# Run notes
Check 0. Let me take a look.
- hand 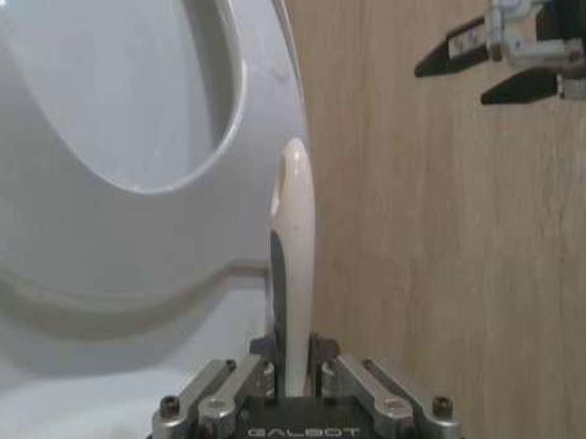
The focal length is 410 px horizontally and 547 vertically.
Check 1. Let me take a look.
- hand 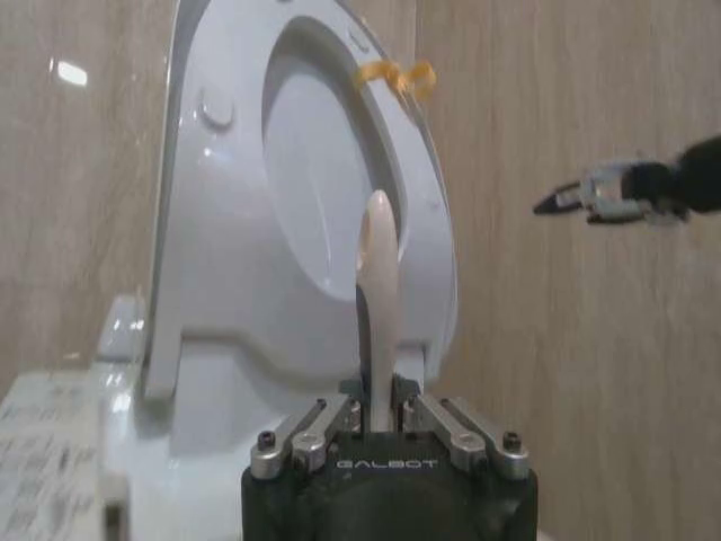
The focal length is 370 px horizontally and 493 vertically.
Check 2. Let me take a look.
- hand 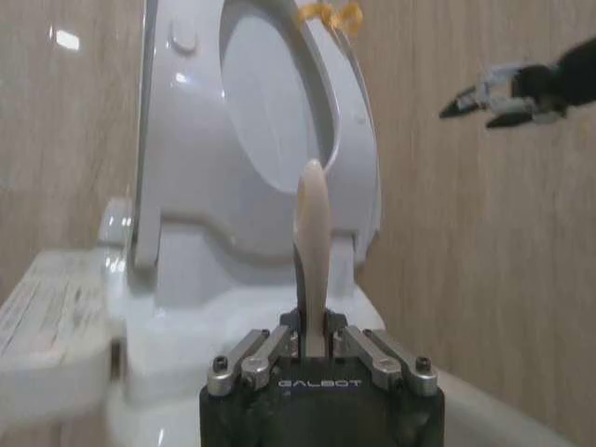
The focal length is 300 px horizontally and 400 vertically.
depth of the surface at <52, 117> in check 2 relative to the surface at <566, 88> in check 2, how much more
by 27.2cm
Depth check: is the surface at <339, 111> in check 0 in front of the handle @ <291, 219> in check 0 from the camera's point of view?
No.
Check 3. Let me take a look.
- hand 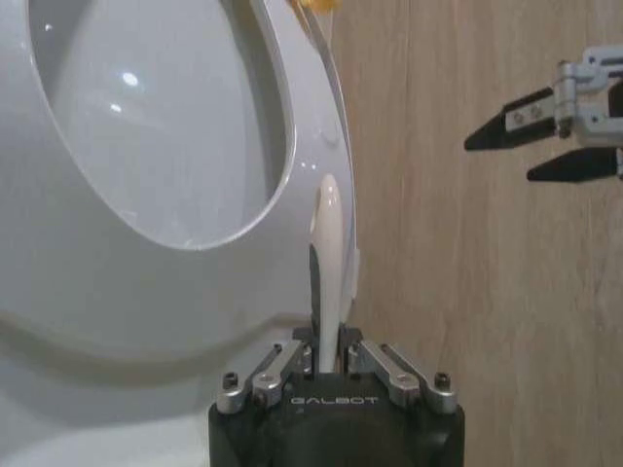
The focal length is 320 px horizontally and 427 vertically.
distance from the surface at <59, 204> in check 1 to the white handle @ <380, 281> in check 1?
My estimate is 64.2cm.
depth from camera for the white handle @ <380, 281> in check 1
Approximately 16.2cm.
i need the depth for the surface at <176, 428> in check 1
It's roughly 32.9cm from the lens.
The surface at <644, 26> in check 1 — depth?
62.5cm.
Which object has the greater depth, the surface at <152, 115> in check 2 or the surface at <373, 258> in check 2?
Looks like the surface at <373, 258> in check 2.
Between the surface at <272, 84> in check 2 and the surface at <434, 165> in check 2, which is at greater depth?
The surface at <434, 165> in check 2 is the farther one.
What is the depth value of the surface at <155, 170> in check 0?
It's about 38.3cm away.
